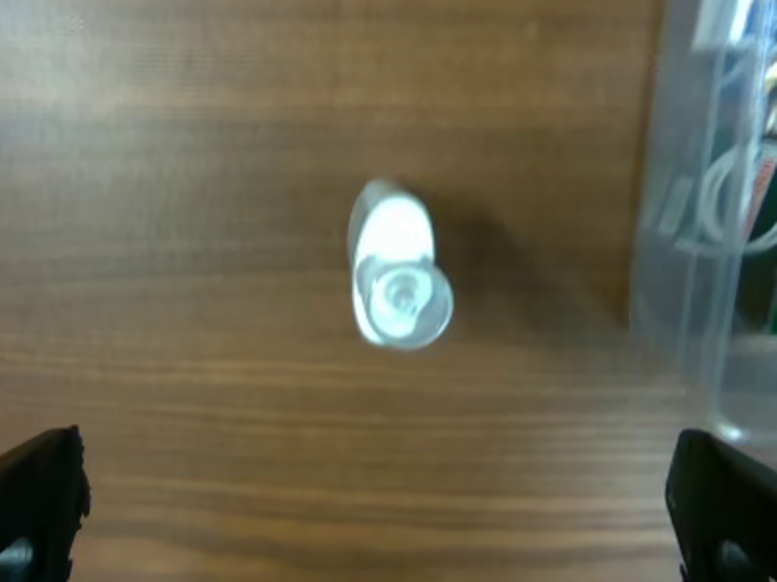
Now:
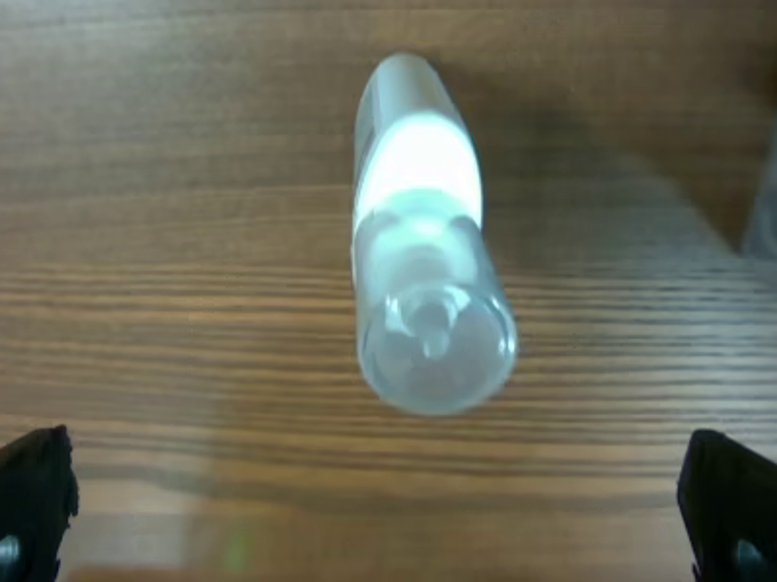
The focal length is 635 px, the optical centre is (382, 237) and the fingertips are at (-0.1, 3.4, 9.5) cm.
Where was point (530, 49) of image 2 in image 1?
[467, 178]
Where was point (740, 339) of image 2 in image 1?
[640, 399]
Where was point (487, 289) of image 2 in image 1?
[442, 282]
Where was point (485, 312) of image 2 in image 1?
[441, 294]
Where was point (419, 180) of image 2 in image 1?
[396, 241]
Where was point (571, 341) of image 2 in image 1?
[511, 401]
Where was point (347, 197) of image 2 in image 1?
[343, 272]
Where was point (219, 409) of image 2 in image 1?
[227, 464]
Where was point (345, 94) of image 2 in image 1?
[340, 207]
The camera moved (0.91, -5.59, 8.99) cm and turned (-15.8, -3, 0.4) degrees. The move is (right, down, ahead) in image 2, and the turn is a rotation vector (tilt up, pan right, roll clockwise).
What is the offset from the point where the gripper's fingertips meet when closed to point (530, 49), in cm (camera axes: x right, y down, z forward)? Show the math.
Same point in image 1: (467, 178)
Lens distortion: small
With the camera's turn undone = (467, 178) rotated by (15.8, 3, -0.4) degrees = (507, -10)
Parallax in y = -10 - 49 = -59 px
Pixels from centre = -10 - 237 = -247 px
Depth = (focal length * move down - pixels from centre * move ahead) / parallax = (635 * (-5.59) - (-247) * 8.99) / (-59) = (-3549.65 - (-2220.53)) / (-59) = -1329.12 / (-59) = 22.5 cm
Right of the camera = (x - centre x) * depth / focal length = (530 - 382) * 22.5 / 635 = 5.2 cm
Down from the camera = (y - centre y) * depth / focal length = (49 - 237) * 22.5 / 635 = -6.7 cm
Offset = (right, down, depth) - fingertips = (5.2, -6.7, 22.5) - (-0.1, 3.4, 9.5) = (5.3, -10.1, 13.0) cm
If I closed now, would that point be between the fingertips? no
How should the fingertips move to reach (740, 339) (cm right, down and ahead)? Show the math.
Same point in image 1: (640, 399)
Lens distortion: small
With the camera's turn undone = (640, 399) rotated by (15.8, 3, -0.4) degrees = (672, 220)
Parallax in y = 220 - 339 = -119 px
Pixels from centre = 220 - 237 = -17 px
Depth = (focal length * move down - pixels from centre * move ahead) / parallax = (635 * (-5.59) - (-17) * 8.99) / (-119) = (-3549.65 - (-152.83)) / (-119) = -3396.82 / (-119) = 28.5 cm
Right of the camera: about 16.2 cm
Down from the camera: about 4.7 cm
Offset = (right, down, depth) - fingertips = (16.2, 4.7, 28.5) - (-0.1, 3.4, 9.5) = (16.3, 1.3, 19.0) cm
If I closed now, would that point be between the fingertips? no
